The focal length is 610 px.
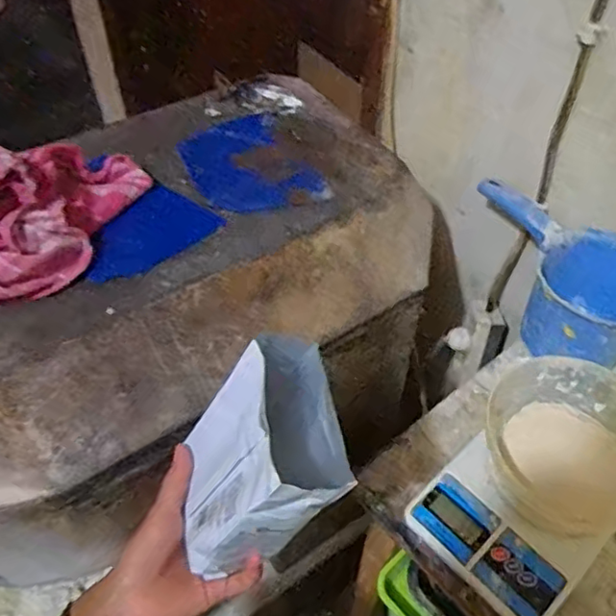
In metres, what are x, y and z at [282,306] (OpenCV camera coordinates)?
(-0.024, -0.001, 0.603)

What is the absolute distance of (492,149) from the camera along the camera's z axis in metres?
0.766

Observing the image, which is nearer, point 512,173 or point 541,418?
point 541,418

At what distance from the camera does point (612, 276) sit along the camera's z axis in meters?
0.654

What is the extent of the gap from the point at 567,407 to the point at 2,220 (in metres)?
0.559

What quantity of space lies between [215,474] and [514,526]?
0.967 ft

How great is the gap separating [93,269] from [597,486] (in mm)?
519

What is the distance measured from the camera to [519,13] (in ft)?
2.090

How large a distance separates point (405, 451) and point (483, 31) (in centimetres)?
47.2

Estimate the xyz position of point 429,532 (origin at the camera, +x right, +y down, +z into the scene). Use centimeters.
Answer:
(11.3, 21.0, 55.1)

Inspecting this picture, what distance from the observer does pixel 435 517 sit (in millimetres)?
560

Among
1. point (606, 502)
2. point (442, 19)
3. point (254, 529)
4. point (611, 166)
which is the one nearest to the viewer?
point (254, 529)

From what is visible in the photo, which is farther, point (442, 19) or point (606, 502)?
point (442, 19)

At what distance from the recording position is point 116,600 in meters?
0.432

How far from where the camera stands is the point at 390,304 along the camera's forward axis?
0.668 meters

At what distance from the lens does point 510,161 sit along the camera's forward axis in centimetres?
75.1

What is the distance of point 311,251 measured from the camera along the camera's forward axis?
0.619 m

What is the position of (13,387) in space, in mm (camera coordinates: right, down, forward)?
(-232, 65, 506)

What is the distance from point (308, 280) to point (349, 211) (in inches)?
3.43

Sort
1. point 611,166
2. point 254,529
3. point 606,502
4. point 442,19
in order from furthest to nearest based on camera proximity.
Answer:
1. point 442,19
2. point 611,166
3. point 606,502
4. point 254,529

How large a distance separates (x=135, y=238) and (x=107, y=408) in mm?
161

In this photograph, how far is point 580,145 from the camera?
64.7 centimetres

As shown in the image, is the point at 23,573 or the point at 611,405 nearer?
the point at 611,405
